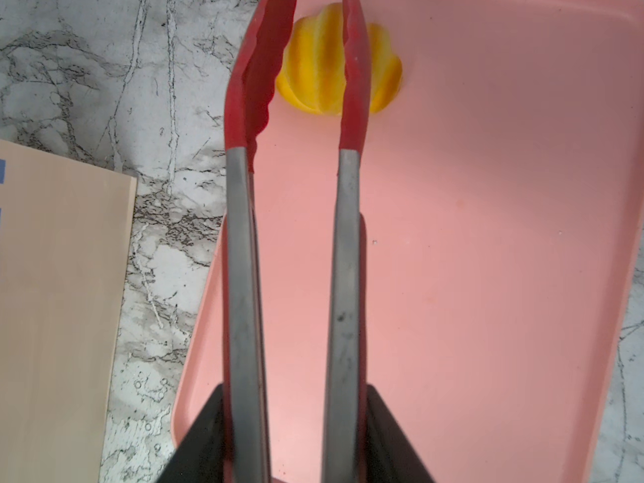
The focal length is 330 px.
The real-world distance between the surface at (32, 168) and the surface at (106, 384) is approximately 16.5 centimetres.
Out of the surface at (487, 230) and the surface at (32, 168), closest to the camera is the surface at (32, 168).
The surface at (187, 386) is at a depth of 25.2 centimetres.
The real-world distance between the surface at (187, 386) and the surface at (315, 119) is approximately 21.2 centimetres.
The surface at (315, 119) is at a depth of 25.1 centimetres.
